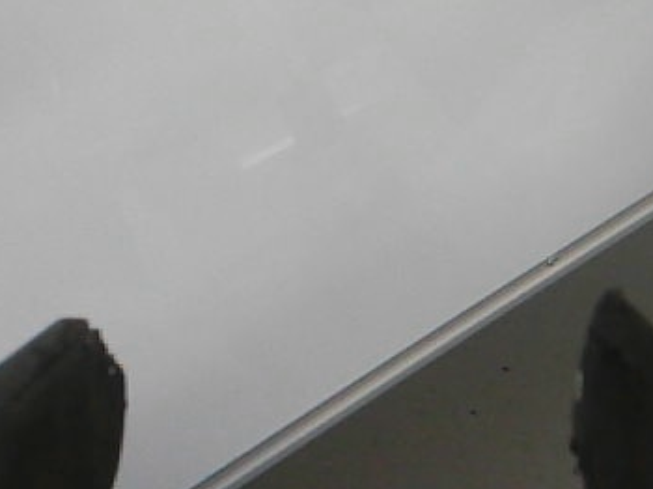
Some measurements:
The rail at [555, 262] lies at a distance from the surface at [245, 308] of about 177 mm.
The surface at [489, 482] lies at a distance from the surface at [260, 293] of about 776 mm.
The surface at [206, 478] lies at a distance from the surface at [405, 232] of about 155 mm.
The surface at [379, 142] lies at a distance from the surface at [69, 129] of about 134 mm.
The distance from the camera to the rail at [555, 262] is 491 mm.
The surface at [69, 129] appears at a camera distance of 336 mm.
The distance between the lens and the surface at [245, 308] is 416 mm.
